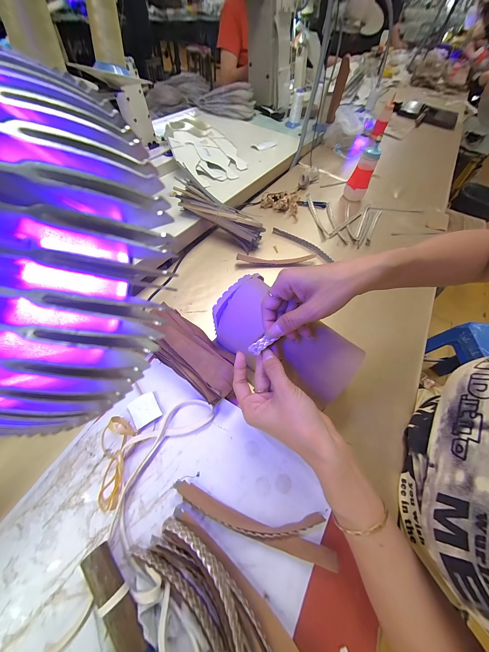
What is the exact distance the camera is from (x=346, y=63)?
877 millimetres

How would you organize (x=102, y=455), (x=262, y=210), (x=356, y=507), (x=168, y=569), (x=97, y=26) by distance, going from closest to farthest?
(x=356, y=507) < (x=168, y=569) < (x=102, y=455) < (x=97, y=26) < (x=262, y=210)

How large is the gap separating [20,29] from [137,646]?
0.65 metres

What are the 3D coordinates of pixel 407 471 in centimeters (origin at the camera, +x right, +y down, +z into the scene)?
(21.9, 19.5, 29.9)

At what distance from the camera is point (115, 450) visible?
0.971 ft

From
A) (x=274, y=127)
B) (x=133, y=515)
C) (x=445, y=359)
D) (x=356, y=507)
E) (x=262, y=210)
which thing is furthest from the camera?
(x=445, y=359)

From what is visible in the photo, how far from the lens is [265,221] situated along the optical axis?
0.58 metres

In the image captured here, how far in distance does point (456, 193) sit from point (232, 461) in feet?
7.74

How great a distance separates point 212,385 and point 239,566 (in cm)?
19.6

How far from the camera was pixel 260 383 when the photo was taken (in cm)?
26.0

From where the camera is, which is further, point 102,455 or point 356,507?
point 102,455

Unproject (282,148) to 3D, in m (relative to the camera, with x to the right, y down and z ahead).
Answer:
(0.142, -0.654, 0.820)

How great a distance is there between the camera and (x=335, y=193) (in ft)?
2.34

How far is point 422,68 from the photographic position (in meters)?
1.69

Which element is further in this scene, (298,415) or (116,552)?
(116,552)

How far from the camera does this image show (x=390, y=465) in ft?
1.04

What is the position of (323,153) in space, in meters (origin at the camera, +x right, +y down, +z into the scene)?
(0.308, -0.675, 0.874)

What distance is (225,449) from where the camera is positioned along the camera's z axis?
1.006 ft

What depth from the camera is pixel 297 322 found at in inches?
9.37

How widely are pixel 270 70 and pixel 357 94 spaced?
598 mm

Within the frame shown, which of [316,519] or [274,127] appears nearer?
[316,519]

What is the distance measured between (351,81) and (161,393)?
169.8 cm

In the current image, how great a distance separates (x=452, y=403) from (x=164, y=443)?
33.4 centimetres
